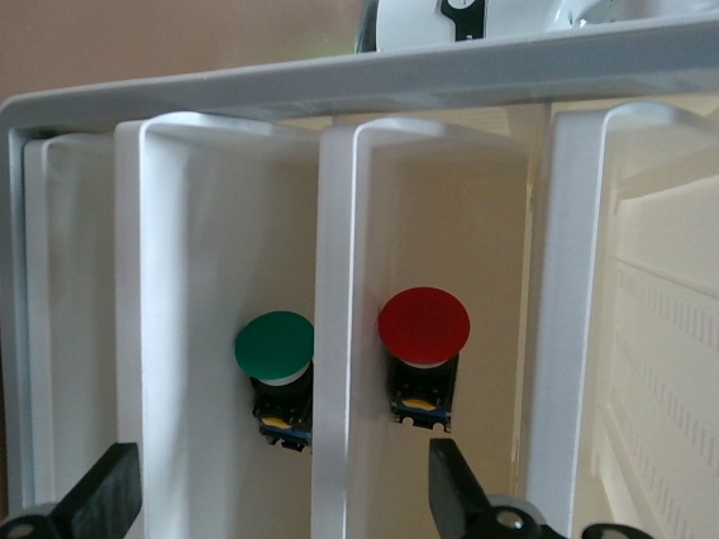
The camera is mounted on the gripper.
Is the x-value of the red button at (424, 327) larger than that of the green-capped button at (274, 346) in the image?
yes
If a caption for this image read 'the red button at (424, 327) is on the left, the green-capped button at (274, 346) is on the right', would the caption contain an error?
yes
